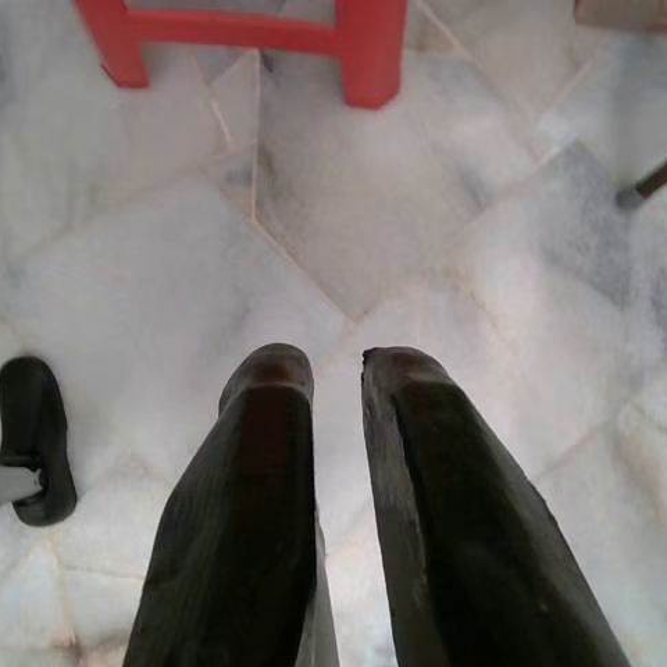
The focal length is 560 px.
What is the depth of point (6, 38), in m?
0.657
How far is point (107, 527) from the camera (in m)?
0.655
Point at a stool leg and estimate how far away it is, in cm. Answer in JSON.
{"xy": [368, 24], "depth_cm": 49.2}
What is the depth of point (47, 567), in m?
0.656
